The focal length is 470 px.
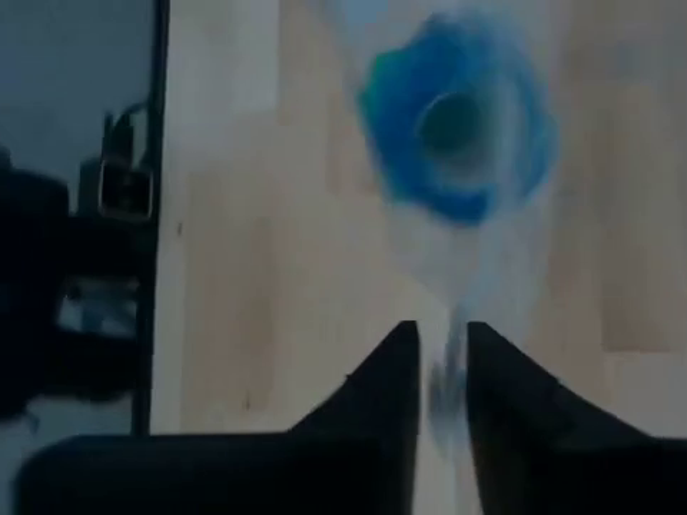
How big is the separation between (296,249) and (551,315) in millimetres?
179

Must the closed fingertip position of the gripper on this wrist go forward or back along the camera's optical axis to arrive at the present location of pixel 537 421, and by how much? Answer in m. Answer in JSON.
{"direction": "back", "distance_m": 0.049}

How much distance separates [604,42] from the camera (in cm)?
25.9

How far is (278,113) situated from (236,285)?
0.135 meters

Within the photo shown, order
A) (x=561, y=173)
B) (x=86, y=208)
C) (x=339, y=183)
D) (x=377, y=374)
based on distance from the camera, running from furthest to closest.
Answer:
1. (x=86, y=208)
2. (x=339, y=183)
3. (x=561, y=173)
4. (x=377, y=374)

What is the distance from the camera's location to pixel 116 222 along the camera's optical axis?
0.382m

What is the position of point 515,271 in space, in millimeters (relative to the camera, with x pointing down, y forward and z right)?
(8, 266, 102)

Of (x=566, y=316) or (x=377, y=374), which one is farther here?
(x=566, y=316)

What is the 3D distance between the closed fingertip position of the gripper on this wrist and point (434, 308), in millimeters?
184

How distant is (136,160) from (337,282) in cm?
21.0

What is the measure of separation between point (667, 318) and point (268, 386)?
0.840ft

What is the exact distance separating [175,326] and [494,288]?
253 mm

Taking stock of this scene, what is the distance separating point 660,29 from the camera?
0.246 m

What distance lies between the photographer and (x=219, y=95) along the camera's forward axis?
0.396m

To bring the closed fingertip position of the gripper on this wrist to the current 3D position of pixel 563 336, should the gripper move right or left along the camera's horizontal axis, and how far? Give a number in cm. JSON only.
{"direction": "right", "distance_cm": 10.2}

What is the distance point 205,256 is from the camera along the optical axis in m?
0.380

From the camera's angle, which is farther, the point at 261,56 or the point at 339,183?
the point at 261,56

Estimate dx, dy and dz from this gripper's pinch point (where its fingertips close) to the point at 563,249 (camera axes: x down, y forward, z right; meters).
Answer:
(-0.024, 0.149, 0.105)

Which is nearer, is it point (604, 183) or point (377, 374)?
point (377, 374)

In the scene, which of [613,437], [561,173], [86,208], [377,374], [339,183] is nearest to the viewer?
[613,437]

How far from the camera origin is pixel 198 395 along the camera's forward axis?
36.5cm

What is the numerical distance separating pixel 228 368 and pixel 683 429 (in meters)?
0.292

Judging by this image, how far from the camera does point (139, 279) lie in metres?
0.412

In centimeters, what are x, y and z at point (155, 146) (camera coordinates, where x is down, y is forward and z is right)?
(-9.7, 42.2, -16.2)

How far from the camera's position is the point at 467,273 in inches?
11.00

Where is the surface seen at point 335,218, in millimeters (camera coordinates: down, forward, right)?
(-28, 329, -5)

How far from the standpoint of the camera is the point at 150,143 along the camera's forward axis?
42.4cm
